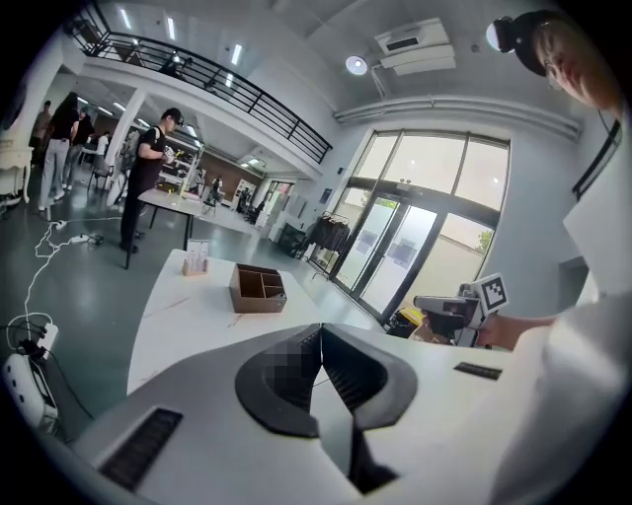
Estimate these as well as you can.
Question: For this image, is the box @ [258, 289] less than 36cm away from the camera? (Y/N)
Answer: N

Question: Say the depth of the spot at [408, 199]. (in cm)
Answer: 272.5cm

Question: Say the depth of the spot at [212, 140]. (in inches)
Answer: 167.7in

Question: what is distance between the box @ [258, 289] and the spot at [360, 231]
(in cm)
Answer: 312.3cm

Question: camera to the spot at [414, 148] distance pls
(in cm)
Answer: 281.6cm

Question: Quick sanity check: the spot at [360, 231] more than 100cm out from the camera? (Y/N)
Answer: Y

